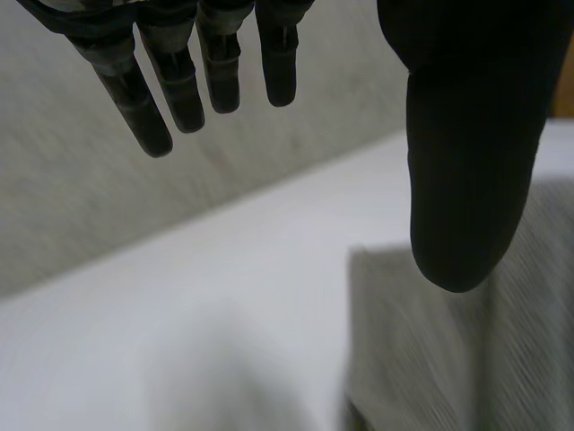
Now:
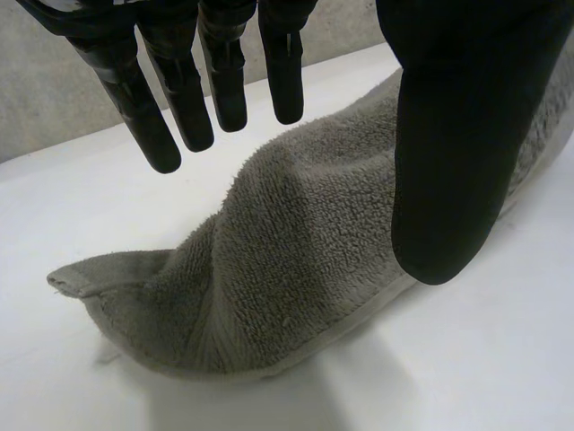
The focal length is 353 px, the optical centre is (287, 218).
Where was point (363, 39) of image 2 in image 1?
[283, 156]
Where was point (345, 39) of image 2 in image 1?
[267, 159]
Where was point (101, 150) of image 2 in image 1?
[9, 317]
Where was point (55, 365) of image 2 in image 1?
out of view
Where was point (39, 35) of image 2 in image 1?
out of view
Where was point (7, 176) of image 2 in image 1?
out of view
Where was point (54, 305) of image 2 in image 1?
out of view
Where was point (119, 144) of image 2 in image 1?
[31, 306]
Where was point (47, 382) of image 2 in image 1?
out of view
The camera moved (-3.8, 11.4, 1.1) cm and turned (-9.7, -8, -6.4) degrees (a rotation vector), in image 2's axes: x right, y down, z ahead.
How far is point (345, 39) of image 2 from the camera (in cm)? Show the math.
Match in image 1: (267, 159)
Lens distortion: small
Without the rotation = (267, 159) rotated by (9.7, 8, 6.4) degrees = (327, 96)
Disparity in y = 96 − 39 = 57 px
Pixels from centre = 96 − 218 = -122 px
Depth = (focal length × move down − pixels from centre × move ahead) ÷ disparity = (353 × 11.4 − (-122) × 1.1) ÷ 57 = (4024.2 − (-134.2)) ÷ 57 = 4158.4 ÷ 57 = 73.0 cm
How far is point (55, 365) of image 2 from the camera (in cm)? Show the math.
Match in image 1: out of view, so can't triangulate
Estimated depth ≈ 18.6 cm
